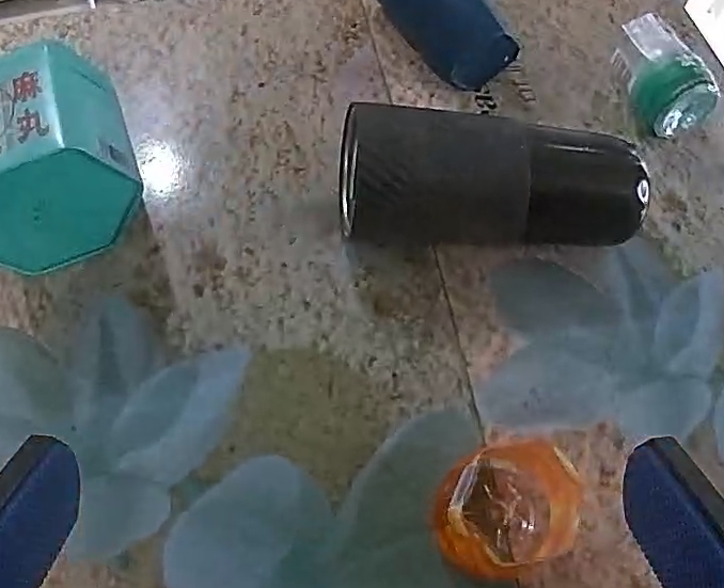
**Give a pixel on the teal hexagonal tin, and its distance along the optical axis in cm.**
(45, 159), 26.5 centimeters

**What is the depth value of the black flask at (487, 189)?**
roughly 30.8 centimeters

